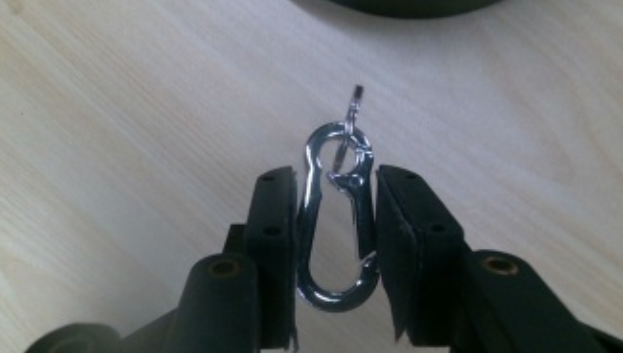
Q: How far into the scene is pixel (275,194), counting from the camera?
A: 9cm
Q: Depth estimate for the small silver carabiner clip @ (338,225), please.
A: 16cm
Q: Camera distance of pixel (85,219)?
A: 16cm
